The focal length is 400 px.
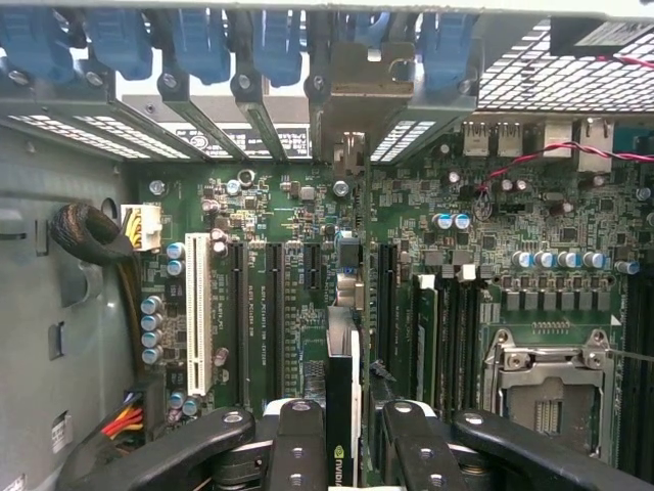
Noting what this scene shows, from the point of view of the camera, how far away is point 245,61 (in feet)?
0.349

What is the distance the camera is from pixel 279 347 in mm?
224

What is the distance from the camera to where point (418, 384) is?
0.220 m

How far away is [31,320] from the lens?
0.149 meters

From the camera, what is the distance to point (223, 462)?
0.289ft

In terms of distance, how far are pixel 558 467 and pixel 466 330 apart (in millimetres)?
149

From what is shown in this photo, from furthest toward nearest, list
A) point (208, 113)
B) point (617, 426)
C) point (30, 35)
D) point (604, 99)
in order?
point (617, 426) → point (604, 99) → point (208, 113) → point (30, 35)

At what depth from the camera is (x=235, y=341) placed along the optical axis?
222 mm

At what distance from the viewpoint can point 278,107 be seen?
0.122 meters

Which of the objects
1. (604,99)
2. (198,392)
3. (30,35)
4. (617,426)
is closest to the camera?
(30,35)

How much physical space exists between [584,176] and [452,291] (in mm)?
96

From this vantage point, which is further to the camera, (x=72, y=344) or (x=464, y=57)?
(x=72, y=344)

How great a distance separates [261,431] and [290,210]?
0.141 metres

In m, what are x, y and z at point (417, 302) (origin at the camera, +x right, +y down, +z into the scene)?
(0.049, 0.028, 0.218)

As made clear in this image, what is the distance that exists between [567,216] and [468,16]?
0.554ft

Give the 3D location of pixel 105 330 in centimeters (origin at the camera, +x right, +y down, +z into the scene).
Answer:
(-11.0, 4.0, 20.0)

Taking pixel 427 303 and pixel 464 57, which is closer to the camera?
pixel 464 57

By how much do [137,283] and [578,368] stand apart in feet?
0.823

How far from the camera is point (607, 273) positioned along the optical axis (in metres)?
0.227

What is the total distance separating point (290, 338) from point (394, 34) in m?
0.165

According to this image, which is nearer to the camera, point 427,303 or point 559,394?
point 427,303

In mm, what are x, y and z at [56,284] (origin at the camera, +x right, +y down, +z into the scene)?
(-110, 14, 163)

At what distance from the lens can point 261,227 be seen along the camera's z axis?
22.2cm
